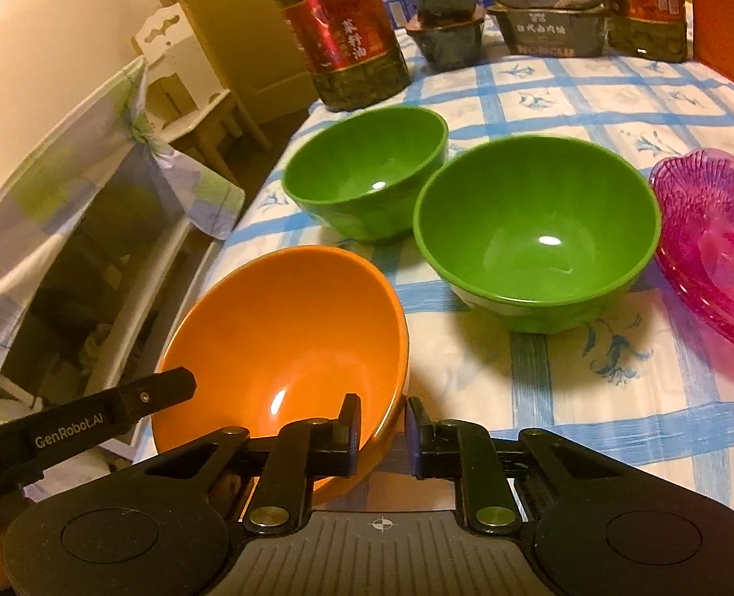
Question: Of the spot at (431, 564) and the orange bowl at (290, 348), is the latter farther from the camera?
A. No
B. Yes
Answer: B. Yes

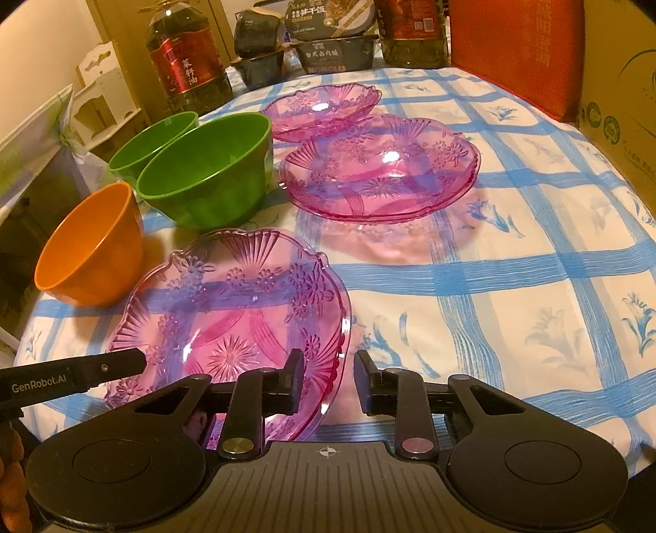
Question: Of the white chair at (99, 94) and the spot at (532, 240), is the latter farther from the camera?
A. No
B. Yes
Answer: A. No

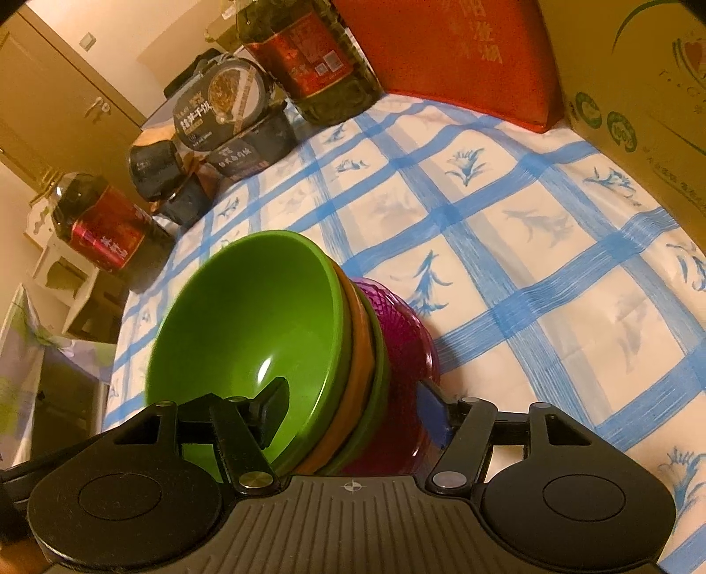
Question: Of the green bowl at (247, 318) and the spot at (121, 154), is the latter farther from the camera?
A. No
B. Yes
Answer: B. Yes

